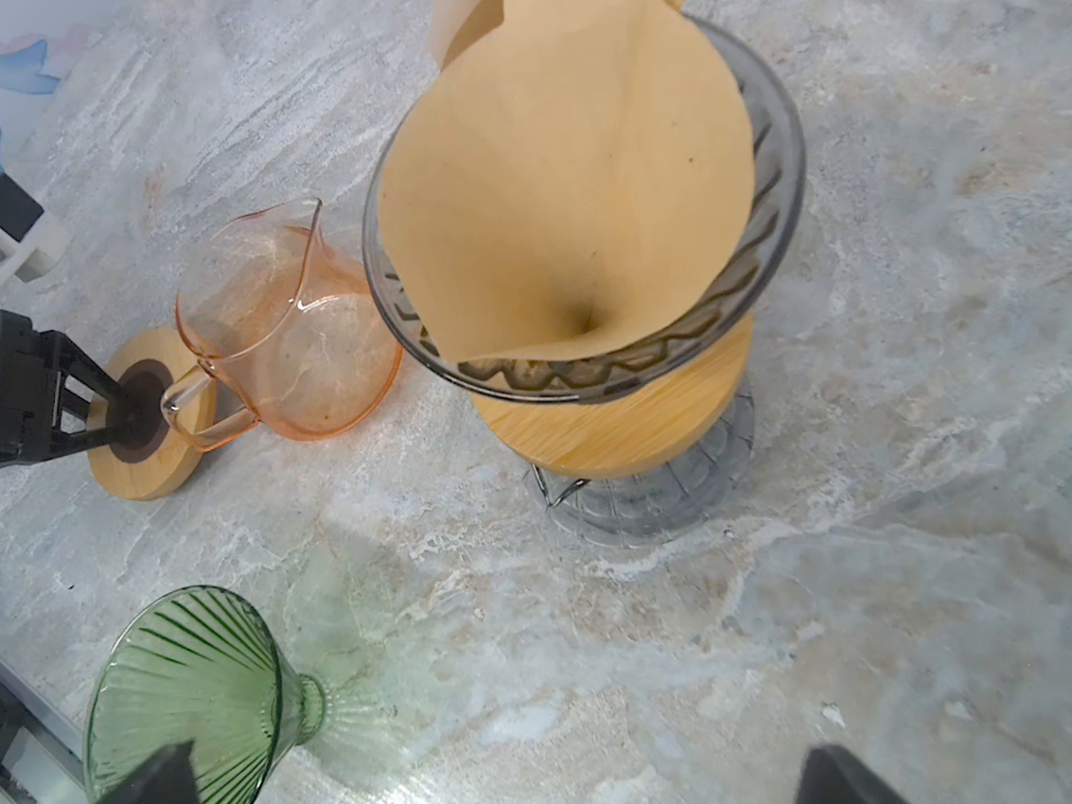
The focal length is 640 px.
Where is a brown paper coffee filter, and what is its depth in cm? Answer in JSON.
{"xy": [564, 195], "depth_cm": 19.9}
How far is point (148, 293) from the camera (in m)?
0.459
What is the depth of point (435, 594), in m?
0.319
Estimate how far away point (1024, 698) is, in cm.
23.4
